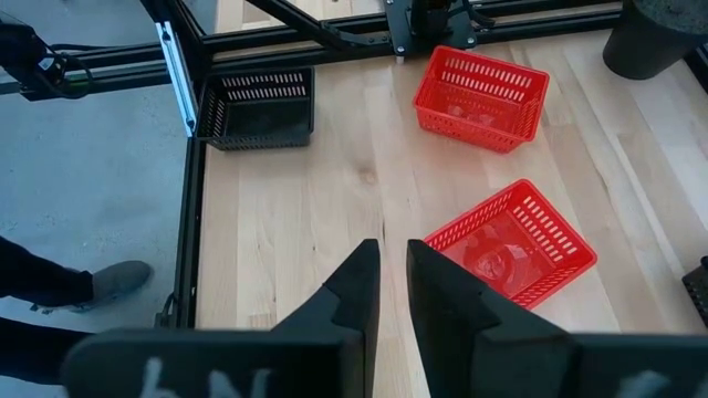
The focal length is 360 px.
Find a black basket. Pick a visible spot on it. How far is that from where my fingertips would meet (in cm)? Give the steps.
Where the fingertips would meet: at (387, 260), depth ≈ 10.9 cm
Black basket: at (257, 111), depth ≈ 53.6 cm
Forward = object depth - fingertip depth = 53.6 - 10.9 = 42.7 cm
Right of the fingertips ≈ -15.2 cm
Down from the fingertips ≈ -15.0 cm
Straight-line distance = √(forward² + right² + down²) = √(42.7² + (-15.2)² + (-15.0)²) = 47.7 cm
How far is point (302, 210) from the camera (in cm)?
47.0
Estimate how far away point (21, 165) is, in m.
1.461
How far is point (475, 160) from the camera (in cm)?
48.5
